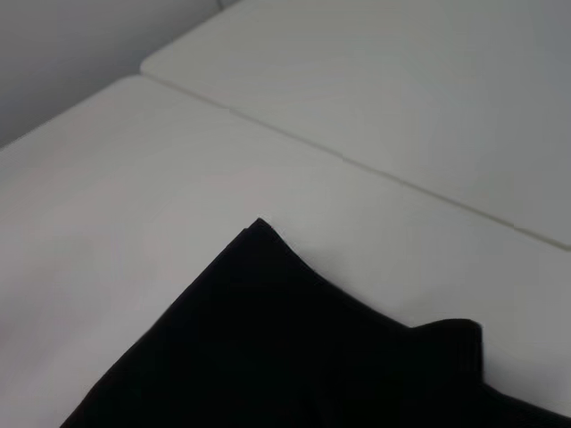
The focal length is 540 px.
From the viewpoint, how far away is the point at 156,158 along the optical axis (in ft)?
1.739

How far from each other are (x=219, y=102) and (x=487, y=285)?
14.04 inches

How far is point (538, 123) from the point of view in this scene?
0.442 m

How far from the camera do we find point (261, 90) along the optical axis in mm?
583

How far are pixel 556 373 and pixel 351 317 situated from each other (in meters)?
0.115

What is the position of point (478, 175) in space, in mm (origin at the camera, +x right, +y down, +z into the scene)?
(143, -31, 412)

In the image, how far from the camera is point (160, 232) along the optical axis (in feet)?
1.462

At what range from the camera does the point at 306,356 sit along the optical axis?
32.2 cm

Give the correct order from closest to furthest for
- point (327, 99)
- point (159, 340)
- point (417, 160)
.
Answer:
point (159, 340), point (417, 160), point (327, 99)

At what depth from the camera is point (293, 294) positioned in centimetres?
35.8

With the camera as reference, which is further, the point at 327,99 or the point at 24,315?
the point at 327,99

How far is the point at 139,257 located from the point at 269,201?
112mm

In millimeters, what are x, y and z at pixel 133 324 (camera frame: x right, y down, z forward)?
(-109, 76, 378)

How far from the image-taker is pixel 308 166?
1.532 ft

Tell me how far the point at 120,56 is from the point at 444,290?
0.578m

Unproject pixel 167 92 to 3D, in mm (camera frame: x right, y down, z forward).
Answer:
(-143, -143, 629)

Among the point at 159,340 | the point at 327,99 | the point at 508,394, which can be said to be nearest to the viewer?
the point at 508,394

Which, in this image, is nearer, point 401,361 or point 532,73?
point 401,361

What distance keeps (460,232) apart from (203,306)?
0.603 feet

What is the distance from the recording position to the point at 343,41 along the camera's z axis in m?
0.624

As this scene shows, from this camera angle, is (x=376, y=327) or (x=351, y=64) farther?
(x=351, y=64)

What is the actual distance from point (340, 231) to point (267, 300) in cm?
8.0

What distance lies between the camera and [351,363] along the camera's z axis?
312 millimetres
